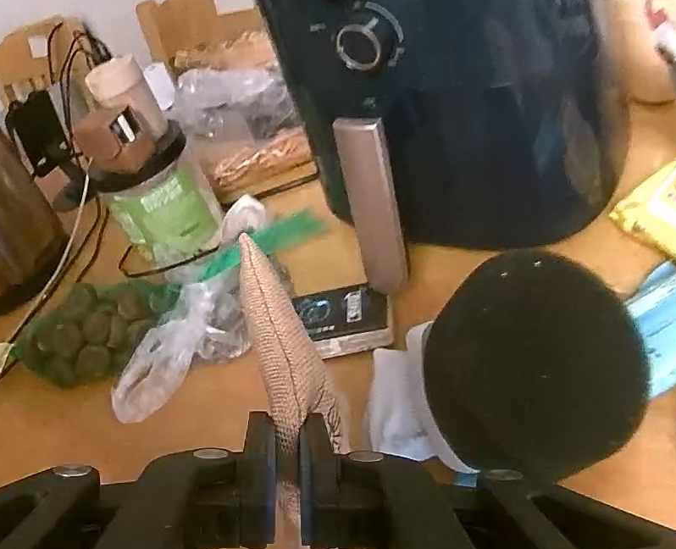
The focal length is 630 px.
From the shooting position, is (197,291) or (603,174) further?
(197,291)

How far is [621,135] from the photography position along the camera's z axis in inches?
18.29

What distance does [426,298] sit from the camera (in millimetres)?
459

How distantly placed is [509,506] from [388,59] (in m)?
0.331

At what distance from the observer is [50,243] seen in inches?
25.50

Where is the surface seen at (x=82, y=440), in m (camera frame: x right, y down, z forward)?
(-0.197, 0.130, 0.454)

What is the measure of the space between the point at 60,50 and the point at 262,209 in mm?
831

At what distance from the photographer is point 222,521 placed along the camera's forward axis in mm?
103

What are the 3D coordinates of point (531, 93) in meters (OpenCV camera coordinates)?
(0.122, -0.112, 0.373)

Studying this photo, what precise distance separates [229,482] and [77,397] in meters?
0.436

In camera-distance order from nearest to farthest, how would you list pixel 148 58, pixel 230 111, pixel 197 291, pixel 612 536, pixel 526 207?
pixel 612 536
pixel 526 207
pixel 197 291
pixel 230 111
pixel 148 58

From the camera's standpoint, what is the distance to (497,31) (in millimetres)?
346

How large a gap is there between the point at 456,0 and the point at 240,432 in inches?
12.14

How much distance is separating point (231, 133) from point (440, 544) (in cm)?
66.5

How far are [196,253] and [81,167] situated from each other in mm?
329

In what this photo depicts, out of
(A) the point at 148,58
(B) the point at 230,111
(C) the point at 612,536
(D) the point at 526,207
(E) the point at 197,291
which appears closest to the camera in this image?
(C) the point at 612,536

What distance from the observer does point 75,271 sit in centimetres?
64.4

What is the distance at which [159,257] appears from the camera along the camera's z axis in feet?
1.822

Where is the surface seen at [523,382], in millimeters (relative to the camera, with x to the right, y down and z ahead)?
(91, 52, 298)

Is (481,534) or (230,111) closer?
(481,534)

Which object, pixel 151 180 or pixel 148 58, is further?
pixel 148 58

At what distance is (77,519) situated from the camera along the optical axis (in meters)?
0.082

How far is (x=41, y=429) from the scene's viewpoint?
18.79 inches
